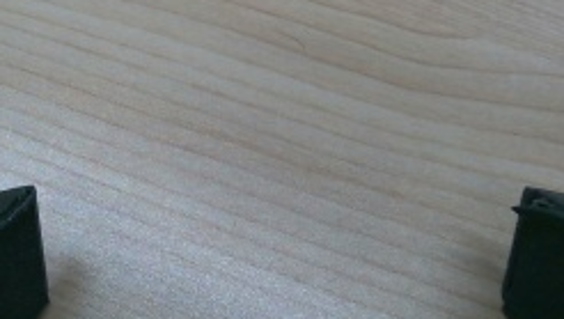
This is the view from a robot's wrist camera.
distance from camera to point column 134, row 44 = 0.124 metres.
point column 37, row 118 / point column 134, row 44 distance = 0.030 metres.
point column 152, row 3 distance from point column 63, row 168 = 0.052 metres.
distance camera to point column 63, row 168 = 0.106 metres.
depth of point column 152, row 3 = 0.131 metres.
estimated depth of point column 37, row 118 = 0.111 metres.
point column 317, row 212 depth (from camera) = 0.107 metres.
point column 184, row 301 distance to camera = 0.095 metres.
